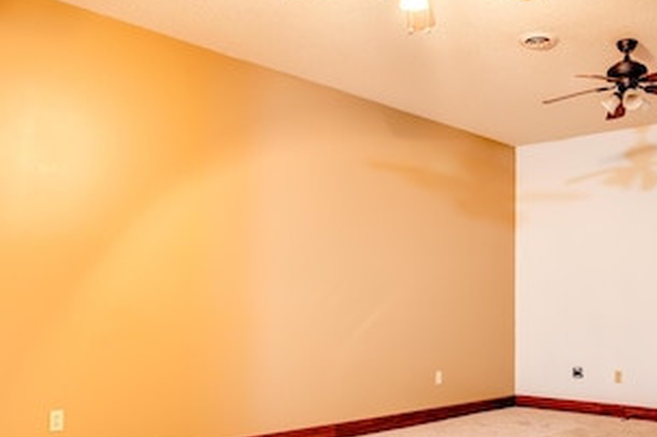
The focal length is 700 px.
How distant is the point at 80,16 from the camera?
4478mm

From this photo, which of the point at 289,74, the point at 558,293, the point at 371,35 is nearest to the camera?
the point at 371,35

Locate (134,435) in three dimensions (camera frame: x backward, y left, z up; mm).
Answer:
(-4382, 1150, -1329)

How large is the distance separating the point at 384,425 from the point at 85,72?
10.8 ft

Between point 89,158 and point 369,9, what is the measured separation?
1.84 m

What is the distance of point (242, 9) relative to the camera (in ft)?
14.0

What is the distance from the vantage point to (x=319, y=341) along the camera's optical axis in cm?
532

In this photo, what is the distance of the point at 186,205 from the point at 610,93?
2883 mm

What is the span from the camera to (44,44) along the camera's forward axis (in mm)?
4332

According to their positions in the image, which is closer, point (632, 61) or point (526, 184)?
point (632, 61)

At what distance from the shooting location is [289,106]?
17.6ft

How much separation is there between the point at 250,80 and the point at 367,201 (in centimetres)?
130

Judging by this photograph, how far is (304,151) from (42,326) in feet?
7.19

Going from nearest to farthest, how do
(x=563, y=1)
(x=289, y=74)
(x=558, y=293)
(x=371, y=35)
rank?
(x=563, y=1) → (x=371, y=35) → (x=289, y=74) → (x=558, y=293)

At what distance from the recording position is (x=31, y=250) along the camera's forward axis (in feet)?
13.6

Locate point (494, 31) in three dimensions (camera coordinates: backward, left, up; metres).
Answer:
(-4.25, -1.01, 1.12)

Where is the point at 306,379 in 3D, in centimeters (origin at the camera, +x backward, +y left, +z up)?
(-521, 15, -121)

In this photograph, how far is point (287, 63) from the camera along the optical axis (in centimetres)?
513

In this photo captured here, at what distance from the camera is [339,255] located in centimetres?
553

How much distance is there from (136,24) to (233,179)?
110 centimetres

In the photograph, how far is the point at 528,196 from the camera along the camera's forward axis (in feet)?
22.9

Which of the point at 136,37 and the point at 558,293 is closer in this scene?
the point at 136,37

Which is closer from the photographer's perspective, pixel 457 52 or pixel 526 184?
pixel 457 52
